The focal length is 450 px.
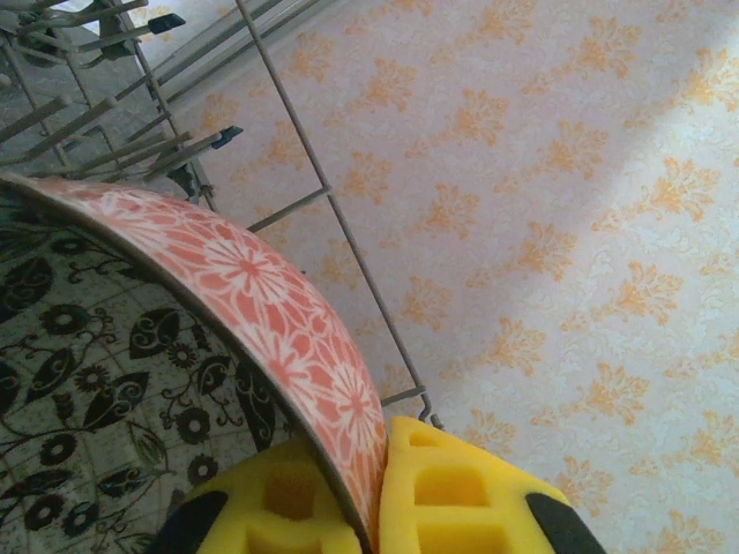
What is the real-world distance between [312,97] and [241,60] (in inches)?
3.63

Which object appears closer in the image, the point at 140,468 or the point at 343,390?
the point at 343,390

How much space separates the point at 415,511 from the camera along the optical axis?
5.9cm

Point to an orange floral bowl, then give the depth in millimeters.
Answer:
(266, 301), 66 millimeters

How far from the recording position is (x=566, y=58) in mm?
406

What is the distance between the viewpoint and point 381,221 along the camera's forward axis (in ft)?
1.508

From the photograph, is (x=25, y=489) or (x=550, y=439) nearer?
(x=25, y=489)

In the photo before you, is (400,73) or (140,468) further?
(400,73)

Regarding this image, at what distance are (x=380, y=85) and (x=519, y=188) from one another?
0.172 m

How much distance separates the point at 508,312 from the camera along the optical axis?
1.408 feet

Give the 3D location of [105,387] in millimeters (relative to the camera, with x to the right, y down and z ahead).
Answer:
(-70, 30, 116)

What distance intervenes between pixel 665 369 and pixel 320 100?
1.373 ft

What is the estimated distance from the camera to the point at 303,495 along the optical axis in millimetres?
69

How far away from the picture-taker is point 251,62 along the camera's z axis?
0.488 metres

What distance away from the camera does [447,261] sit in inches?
17.44

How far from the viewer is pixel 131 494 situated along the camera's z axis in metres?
0.116

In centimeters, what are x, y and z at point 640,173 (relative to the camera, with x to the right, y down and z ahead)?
(23.4, -8.8, 39.4)
